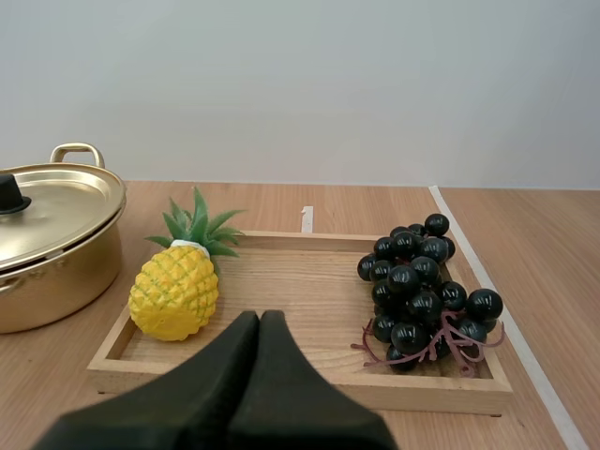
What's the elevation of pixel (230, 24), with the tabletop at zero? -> 18.8 centimeters
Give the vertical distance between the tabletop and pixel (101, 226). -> 6.9 centimeters
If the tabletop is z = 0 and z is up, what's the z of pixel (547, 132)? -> 7.7 centimeters
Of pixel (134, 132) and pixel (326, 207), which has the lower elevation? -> Pixel (326, 207)
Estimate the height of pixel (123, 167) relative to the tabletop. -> 2.0 centimeters
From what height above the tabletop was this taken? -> 22.1 centimeters
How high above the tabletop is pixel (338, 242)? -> 1.9 centimeters
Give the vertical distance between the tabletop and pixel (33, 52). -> 16.0 centimeters
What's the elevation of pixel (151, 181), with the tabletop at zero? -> 0.0 centimeters
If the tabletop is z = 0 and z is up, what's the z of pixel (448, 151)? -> 5.0 centimeters
